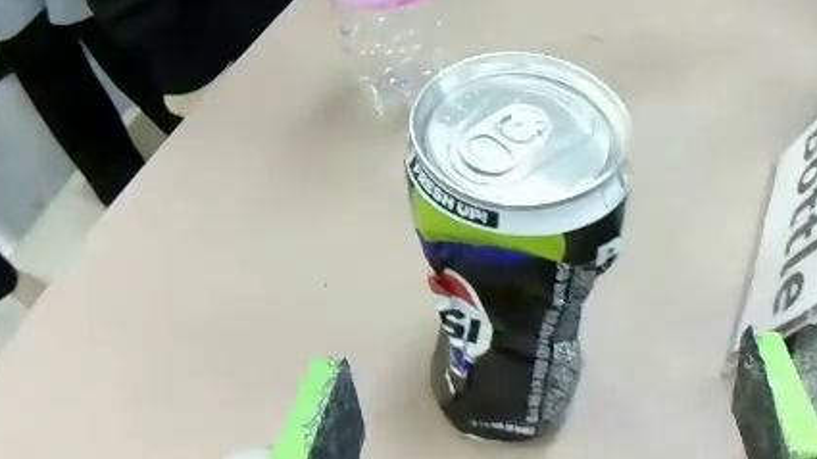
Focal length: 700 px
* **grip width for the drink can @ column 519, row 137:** 0.049 meters
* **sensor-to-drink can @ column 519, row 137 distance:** 0.165 meters
